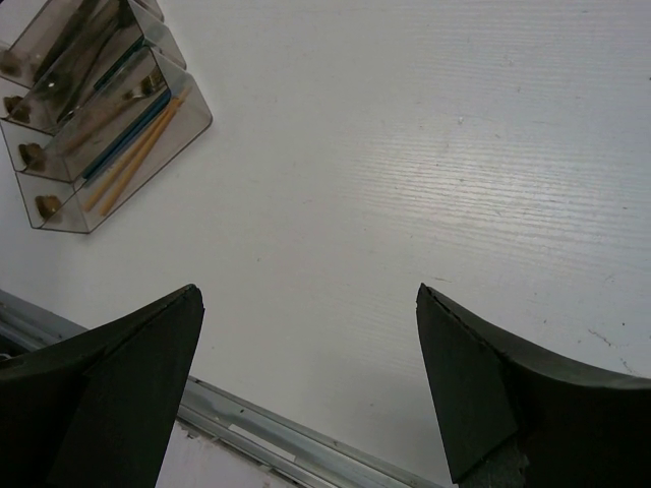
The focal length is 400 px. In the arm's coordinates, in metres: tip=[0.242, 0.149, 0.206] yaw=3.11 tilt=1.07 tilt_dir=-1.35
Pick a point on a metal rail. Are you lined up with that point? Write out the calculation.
Metal rail: pixel (264, 432)
Where the gripper would land if it went straight down: (417, 299)
Offset right in the picture: about -0.146 m
Offset up in the picture: about -0.127 m
Picture right, in the arm's axes = (cos(yaw), sin(yaw)) = (cos(3.11), sin(3.11)) = (-1.000, 0.032)
Picture up, in the arm's axes = (-sin(yaw), cos(yaw)) = (-0.032, -1.000)
Move = offset right * picture right + offset up * picture up = -0.146 * (-1.000, 0.032) + (-0.127) * (-0.032, -1.000) = (0.150, 0.122) m
Target = tip + move = (0.242, 0.149) + (0.150, 0.122) = (0.392, 0.271) m
Length of the move = sqrt(0.150^2 + 0.122^2) = 0.193 m
Lined up (within 0.02 m)? 0.193 >= 0.02, so no
